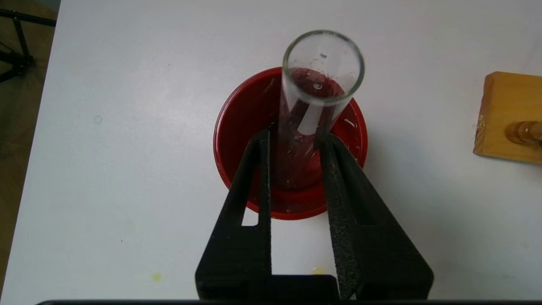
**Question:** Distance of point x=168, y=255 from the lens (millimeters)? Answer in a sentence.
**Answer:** The camera is separated from point x=168, y=255 by 251 mm.

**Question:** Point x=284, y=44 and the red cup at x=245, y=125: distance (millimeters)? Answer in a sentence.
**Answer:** Going straight from point x=284, y=44 to the red cup at x=245, y=125 covers 108 mm.

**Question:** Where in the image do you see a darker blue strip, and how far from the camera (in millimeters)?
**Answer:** No darker blue strip in view, so I can't say.

